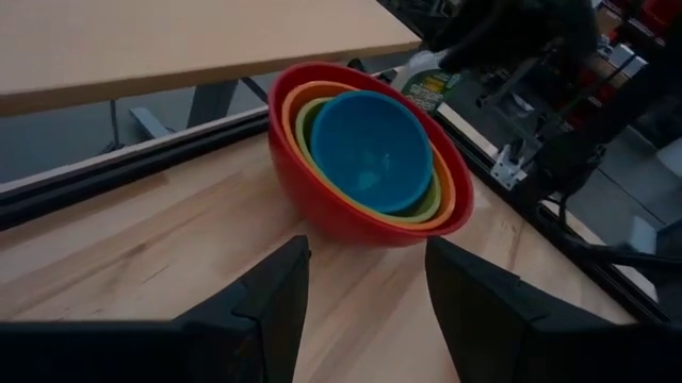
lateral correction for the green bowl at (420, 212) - right
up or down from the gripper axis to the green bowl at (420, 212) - down
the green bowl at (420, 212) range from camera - 15.4in
